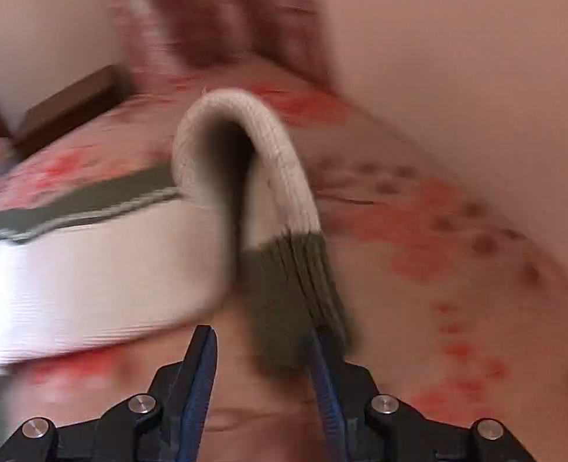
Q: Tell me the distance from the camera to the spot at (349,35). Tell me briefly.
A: Depth: 218 mm.
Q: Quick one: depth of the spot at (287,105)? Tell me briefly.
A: Maybe 270 mm.
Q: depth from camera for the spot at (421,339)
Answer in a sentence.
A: It's 131 mm away.
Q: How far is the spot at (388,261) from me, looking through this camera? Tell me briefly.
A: Roughly 158 mm from the viewpoint.
